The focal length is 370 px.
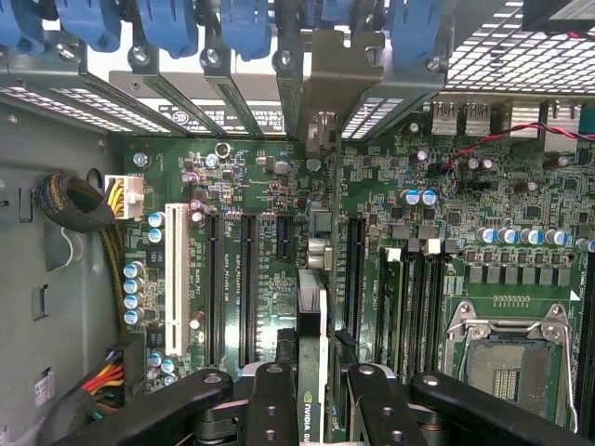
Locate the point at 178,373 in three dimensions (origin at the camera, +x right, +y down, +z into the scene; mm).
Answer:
(-70, 88, 218)

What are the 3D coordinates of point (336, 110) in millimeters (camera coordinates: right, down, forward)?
(14, -42, 132)

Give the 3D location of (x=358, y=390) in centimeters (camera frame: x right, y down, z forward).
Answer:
(1.6, 4.2, 9.4)

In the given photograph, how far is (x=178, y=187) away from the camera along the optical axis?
21.2 cm

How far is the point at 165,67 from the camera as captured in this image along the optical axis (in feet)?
0.338

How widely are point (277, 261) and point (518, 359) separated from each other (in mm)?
157

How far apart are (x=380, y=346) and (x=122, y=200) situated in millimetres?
167

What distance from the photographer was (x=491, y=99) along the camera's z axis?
181mm

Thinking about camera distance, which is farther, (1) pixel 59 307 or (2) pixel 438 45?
(1) pixel 59 307

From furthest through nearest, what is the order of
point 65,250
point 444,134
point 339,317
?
point 339,317 → point 444,134 → point 65,250

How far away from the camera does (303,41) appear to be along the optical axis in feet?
0.323

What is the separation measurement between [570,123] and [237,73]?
171 mm

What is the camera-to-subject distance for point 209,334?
0.216 metres

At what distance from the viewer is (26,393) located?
15.2 cm

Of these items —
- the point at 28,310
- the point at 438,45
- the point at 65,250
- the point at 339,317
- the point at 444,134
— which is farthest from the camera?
the point at 339,317

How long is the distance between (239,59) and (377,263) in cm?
14.7

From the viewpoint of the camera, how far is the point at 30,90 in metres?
0.118

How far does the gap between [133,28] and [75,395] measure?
161 mm

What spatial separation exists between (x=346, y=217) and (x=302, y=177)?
0.034 m

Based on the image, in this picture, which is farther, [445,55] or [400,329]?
[400,329]

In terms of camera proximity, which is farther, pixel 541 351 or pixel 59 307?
pixel 541 351

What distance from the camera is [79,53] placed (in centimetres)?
10.1

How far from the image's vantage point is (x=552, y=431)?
76 millimetres
